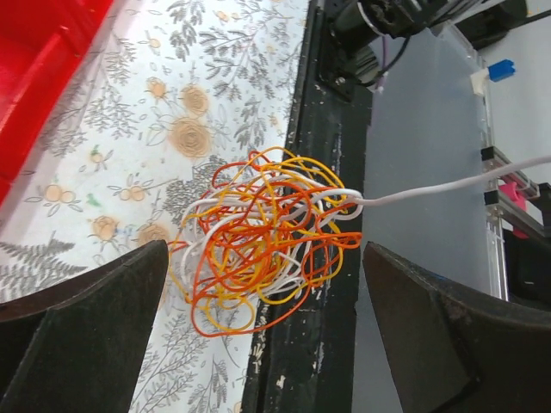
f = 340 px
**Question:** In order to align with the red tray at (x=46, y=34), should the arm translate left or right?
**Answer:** left

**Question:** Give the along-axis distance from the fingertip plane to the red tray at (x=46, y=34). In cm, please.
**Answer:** 16.6 centimeters

